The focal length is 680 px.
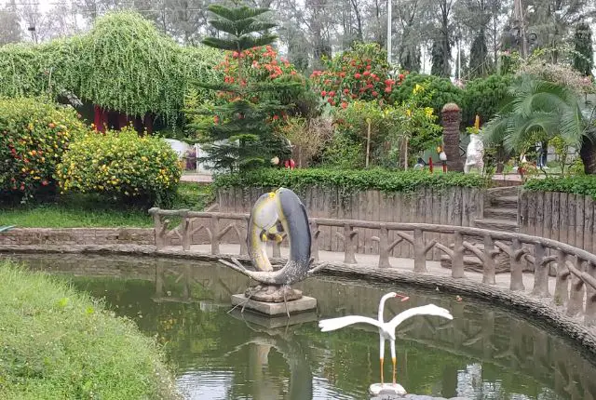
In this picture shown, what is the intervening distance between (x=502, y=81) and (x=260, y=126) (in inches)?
498

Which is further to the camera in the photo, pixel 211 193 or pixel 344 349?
pixel 211 193

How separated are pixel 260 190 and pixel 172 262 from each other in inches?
102

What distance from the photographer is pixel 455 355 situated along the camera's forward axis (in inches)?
297

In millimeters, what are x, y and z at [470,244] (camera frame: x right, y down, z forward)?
(2764, 708, 10828)

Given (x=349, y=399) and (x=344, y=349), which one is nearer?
(x=349, y=399)

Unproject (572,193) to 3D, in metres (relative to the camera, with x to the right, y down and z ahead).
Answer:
(4.17, -0.09, 10.28)

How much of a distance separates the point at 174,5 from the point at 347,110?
1149 inches

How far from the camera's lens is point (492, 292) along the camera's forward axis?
384 inches

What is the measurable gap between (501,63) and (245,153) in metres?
17.0

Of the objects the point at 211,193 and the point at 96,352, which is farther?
the point at 211,193

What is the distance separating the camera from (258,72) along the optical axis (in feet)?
53.9

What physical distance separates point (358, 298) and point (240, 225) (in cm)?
428

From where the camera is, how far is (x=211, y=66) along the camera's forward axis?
2156cm

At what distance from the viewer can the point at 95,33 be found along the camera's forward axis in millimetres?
19969

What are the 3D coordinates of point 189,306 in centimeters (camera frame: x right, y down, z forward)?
(-159, 156, 989)

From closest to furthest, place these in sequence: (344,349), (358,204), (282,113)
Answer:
1. (344,349)
2. (358,204)
3. (282,113)

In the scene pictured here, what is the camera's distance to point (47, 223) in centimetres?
1548

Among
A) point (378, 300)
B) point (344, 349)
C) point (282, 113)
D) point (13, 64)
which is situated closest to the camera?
point (344, 349)

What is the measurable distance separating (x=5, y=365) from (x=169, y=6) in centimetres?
3893

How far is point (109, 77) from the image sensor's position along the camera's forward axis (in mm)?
20281

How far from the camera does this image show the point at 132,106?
20.8 meters

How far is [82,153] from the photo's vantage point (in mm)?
15430
